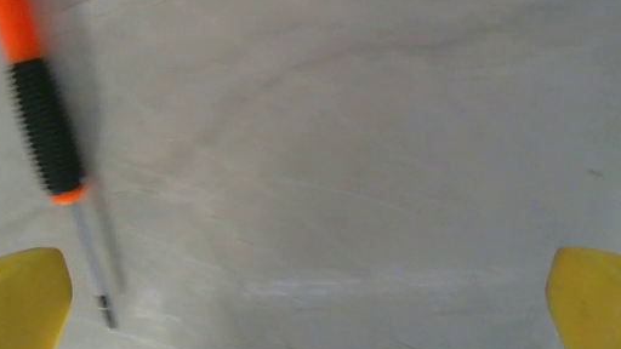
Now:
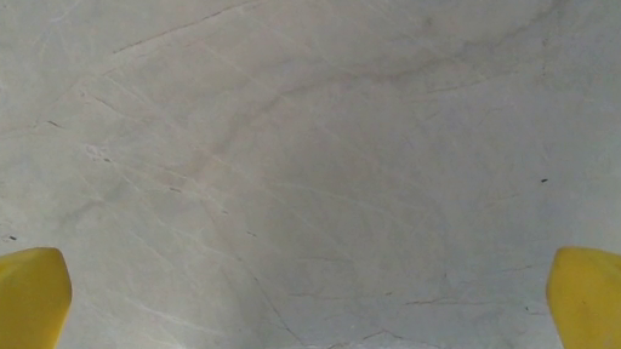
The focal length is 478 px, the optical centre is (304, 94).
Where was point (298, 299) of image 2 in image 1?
[303, 315]
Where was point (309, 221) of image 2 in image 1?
[318, 225]
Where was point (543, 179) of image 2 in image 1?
[593, 171]
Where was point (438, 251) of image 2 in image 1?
[468, 255]
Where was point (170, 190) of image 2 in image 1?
[142, 192]
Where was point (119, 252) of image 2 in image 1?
[78, 268]
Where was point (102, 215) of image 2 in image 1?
[53, 223]
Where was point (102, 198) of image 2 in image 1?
[52, 202]
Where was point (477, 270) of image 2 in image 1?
[510, 275]
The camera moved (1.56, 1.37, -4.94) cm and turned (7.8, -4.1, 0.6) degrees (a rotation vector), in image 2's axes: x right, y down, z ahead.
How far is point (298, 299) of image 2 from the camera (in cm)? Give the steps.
Match in image 1: (303, 315)
Lens distortion: small
Without the rotation = (303, 315) rotated by (-7.8, 4.1, -0.6) degrees = (341, 400)
Parallax in y = 400 - 299 = 101 px
Pixels from centre = 400 - 94 = 306 px
Depth = (focal length × move down - pixels from centre × move ahead) / parallax = (478 × 1.37 - 306 × (-4.94)) / 101 = (654.86 - (-1511.64)) / 101 = 2166.5 / 101 = 21.5 cm
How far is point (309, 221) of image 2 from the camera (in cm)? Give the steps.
Match in image 1: (318, 225)
Lens distortion: small
Without the rotation = (318, 225) rotated by (-7.8, 4.1, -0.6) degrees = (356, 299)
Parallax in y = 299 - 221 = 78 px
Pixels from centre = 299 - 94 = 205 px
Depth = (focal length × move down - pixels from centre × move ahead) / parallax = (478 × 1.37 - 205 × (-4.94)) / 78 = (654.86 - (-1012.7)) / 78 = 1667.56 / 78 = 21.4 cm
